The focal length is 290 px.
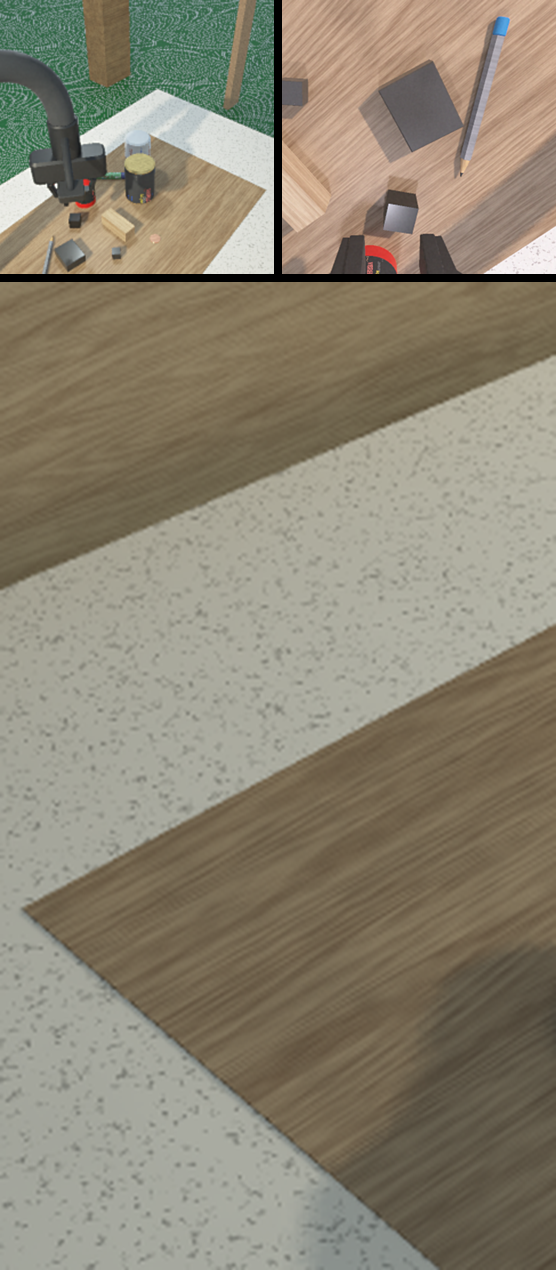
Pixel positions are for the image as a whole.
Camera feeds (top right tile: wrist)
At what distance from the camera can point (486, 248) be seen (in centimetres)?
29.3

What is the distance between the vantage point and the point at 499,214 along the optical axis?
282 millimetres

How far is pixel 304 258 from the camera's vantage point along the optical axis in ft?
0.906

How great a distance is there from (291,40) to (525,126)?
0.202 m

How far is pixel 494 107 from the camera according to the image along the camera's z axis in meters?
0.250

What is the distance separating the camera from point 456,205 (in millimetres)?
275

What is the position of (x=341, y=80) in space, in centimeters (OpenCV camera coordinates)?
(-6.2, -4.5, 22.9)

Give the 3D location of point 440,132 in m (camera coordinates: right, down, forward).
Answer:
(0.016, -0.003, 0.228)

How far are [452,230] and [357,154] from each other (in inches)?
4.60

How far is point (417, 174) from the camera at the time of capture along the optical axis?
0.857ft

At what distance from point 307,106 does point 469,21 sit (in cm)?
14.3

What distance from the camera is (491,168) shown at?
0.267 meters

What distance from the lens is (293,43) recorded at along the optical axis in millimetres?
216

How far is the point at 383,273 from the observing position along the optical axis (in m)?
0.250

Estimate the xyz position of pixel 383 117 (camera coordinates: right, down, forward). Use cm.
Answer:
(-3.0, -1.7, 24.2)
